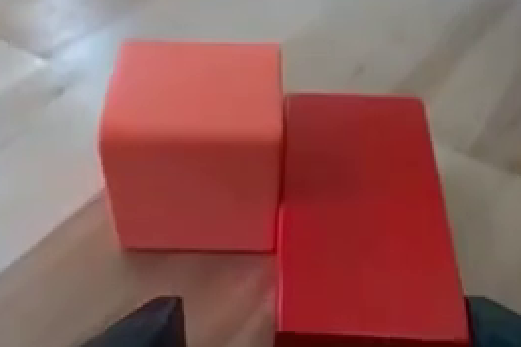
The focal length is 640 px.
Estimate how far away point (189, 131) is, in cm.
10.0
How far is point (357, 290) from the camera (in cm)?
9.9
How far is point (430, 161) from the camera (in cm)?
12.0
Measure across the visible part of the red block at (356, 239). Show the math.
Real span ~ 2.8 cm
Endpoints: (280, 237), (450, 243)
Span in pixels = sqrt((450 - 280)**2 + (243 - 237)**2) = 170 px
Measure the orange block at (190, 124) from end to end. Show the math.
Real span ~ 3.7 cm
Endpoints: (189, 249), (192, 43)
Span in pixels = sqrt((192 - 189)**2 + (249 - 43)**2) = 206 px
